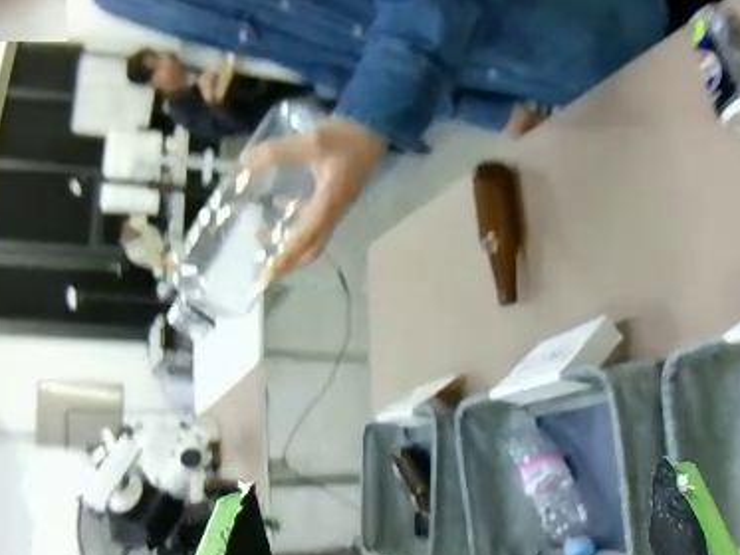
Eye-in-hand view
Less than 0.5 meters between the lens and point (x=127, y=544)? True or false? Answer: false
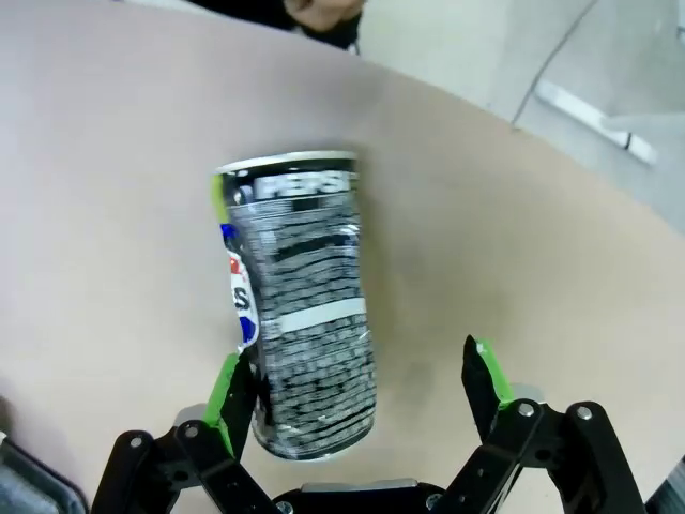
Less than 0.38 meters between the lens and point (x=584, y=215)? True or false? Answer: true
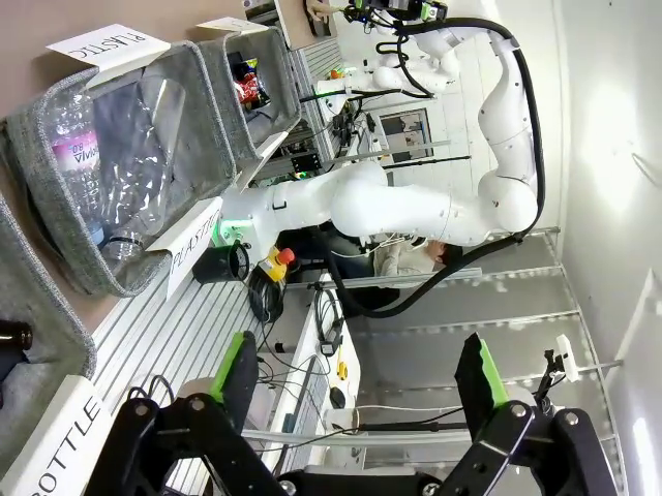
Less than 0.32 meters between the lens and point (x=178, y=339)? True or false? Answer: false
